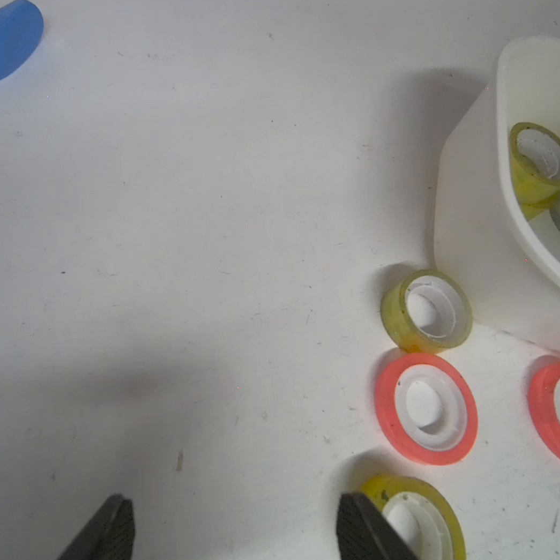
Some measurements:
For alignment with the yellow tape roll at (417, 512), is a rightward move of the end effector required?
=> Yep.
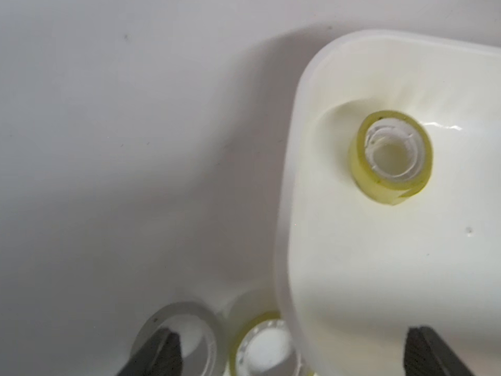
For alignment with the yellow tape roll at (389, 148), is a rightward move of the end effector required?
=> Yep.
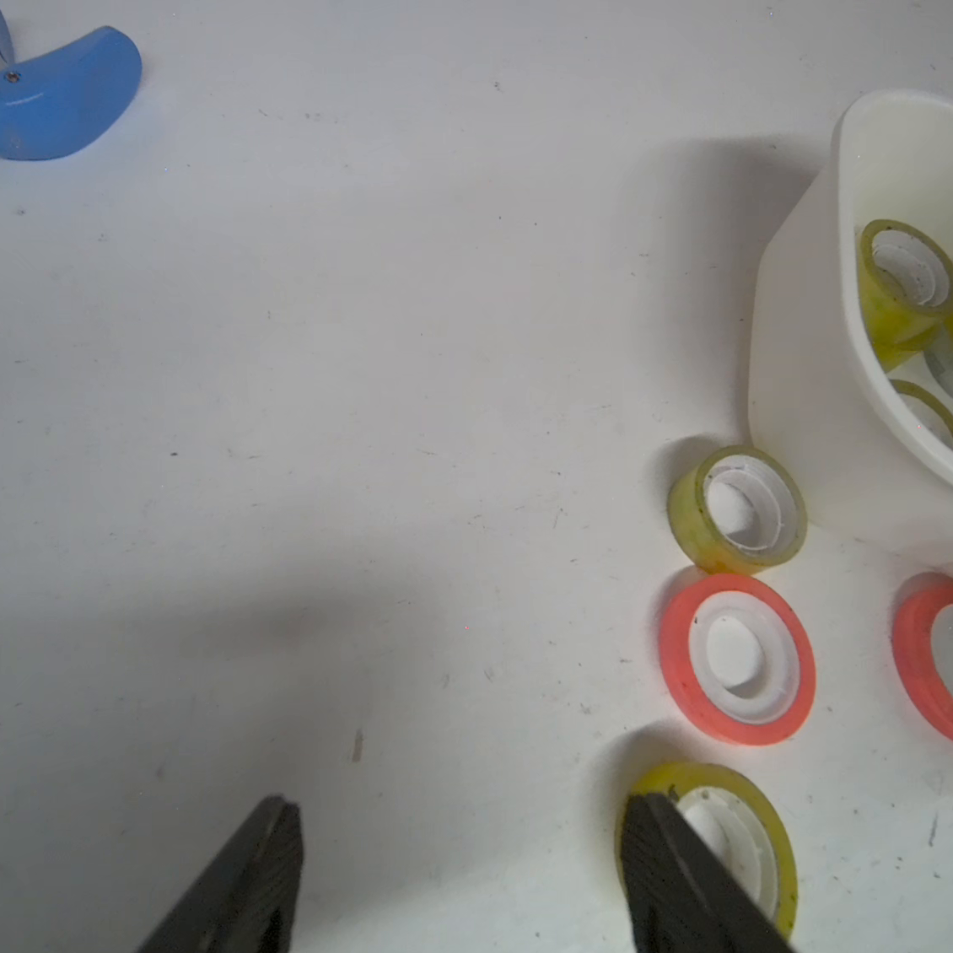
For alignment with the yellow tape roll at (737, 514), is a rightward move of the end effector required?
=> Yep.
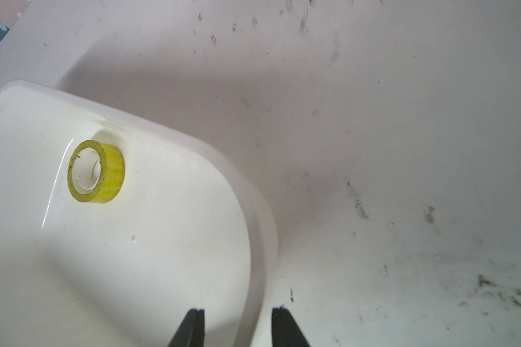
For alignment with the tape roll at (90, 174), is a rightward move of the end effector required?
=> Nope.
